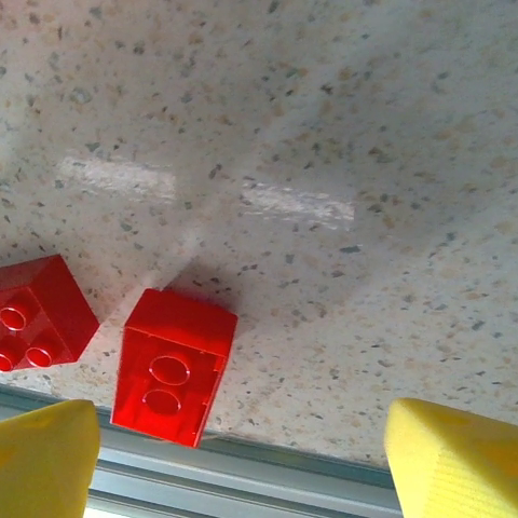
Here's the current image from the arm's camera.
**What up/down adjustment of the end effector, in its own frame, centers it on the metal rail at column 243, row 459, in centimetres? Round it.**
down by 9

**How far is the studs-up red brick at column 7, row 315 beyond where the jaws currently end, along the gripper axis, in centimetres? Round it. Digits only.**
4

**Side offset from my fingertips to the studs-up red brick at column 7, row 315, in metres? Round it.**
left by 0.07

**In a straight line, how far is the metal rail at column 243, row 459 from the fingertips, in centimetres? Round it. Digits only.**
11

